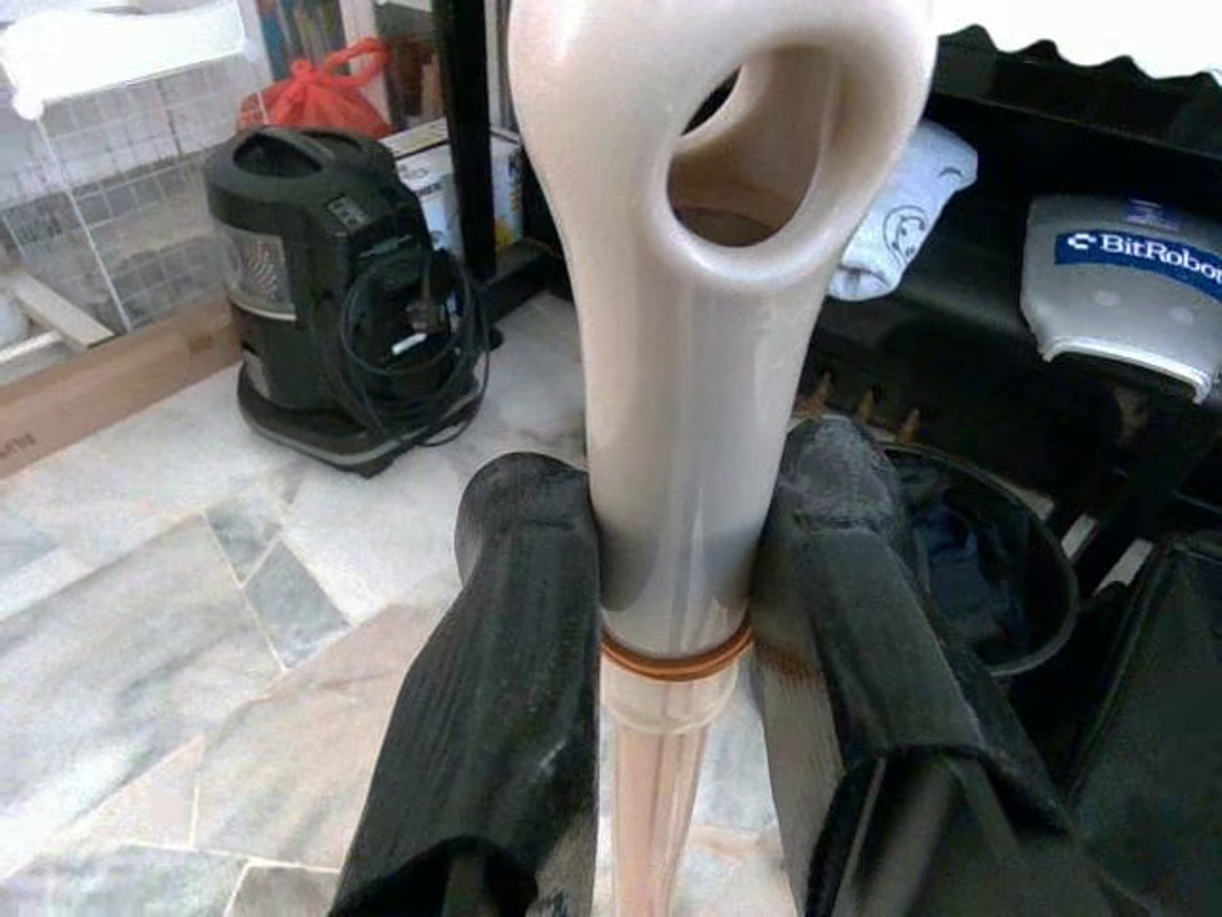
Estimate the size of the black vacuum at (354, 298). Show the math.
Actual span ≈ 46.3 cm
Edges: (328, 130), (382, 468)
Span in pixels = √((382 − 328)² + (468 − 130)²) = 342 px
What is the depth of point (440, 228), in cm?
132.5
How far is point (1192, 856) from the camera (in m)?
0.603
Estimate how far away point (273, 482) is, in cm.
111.6
